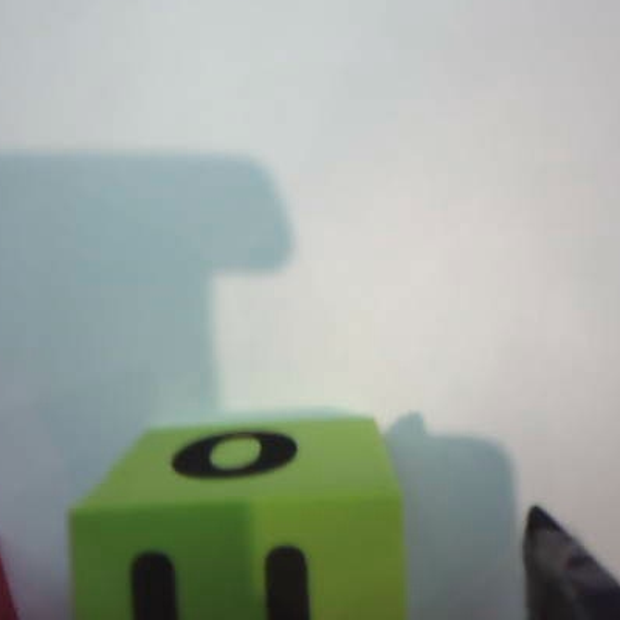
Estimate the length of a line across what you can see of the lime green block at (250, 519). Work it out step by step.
Real span ≈ 4.9 cm
Opposite edges: (70, 519), (400, 519)
Span in the image = 400 − 70 = 330 px
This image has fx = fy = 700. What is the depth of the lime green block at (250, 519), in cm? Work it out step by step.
Depth = focal length × real span ÷ span in the image = 700 × 4.9 ÷ 330 = 10.4 cm
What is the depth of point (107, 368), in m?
0.154
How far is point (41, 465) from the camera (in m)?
0.155
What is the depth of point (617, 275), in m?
0.153
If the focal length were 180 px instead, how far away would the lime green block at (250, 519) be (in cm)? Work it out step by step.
Depth = focal length × real span ÷ span in the image = 180 × 4.9 ÷ 330 = 2.7 cm
